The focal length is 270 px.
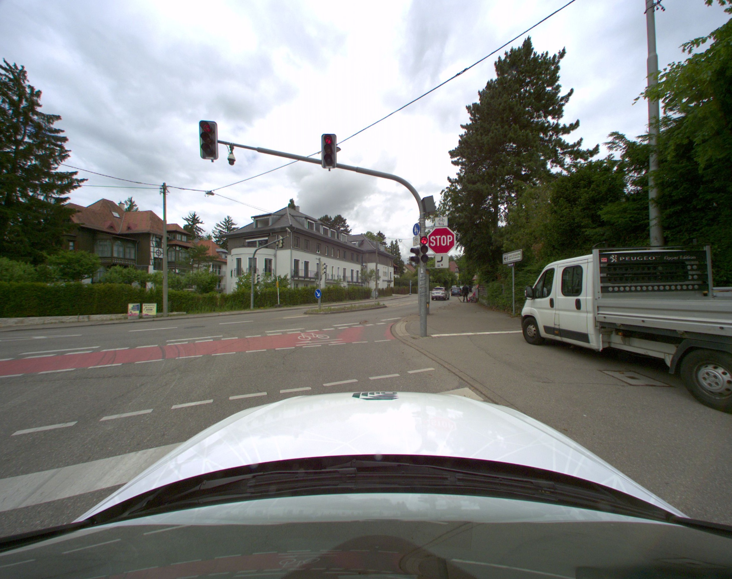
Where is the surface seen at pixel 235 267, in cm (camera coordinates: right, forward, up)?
(-1771, 3570, 259)

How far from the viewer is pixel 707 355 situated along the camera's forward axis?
336cm

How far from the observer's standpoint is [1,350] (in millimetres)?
7834

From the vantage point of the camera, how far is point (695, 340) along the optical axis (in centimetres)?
349

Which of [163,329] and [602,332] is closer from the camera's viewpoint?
[602,332]

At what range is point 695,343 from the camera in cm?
348

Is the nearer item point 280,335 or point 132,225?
point 280,335

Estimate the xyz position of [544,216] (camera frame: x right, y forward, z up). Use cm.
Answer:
(780, 1229, 316)

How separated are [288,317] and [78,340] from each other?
26.0 feet

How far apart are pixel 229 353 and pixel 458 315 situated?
10.9 meters

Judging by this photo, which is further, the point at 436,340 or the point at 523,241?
the point at 523,241

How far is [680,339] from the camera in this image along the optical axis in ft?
12.0

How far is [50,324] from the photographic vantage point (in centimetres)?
1784

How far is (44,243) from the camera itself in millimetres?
28326

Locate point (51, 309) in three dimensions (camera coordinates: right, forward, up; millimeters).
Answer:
(-21483, 18410, -1461)

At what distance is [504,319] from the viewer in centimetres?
1223

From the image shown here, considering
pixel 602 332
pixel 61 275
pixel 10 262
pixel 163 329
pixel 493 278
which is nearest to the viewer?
pixel 602 332

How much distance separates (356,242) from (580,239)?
179 ft

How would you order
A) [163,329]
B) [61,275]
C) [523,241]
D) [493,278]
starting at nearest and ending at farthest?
[163,329] → [523,241] → [493,278] → [61,275]

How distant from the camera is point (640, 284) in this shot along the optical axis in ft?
17.0

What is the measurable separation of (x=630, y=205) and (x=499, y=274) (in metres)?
11.0

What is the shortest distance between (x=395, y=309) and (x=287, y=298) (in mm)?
13804

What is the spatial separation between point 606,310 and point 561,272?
1.51 metres
